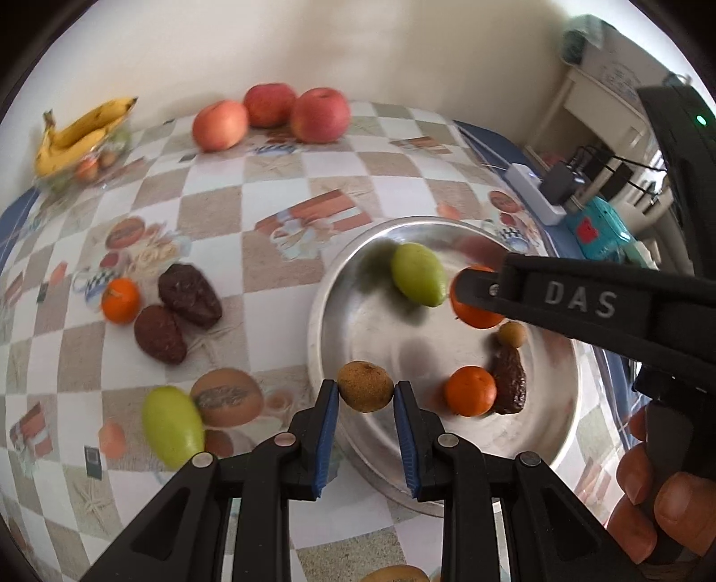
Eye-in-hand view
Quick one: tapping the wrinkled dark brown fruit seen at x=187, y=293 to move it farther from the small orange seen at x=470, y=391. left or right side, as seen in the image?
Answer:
right
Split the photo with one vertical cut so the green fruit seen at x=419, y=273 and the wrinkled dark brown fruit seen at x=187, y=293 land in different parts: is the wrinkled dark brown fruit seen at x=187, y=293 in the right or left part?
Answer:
left
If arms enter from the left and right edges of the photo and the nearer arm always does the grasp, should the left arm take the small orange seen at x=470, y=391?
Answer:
no
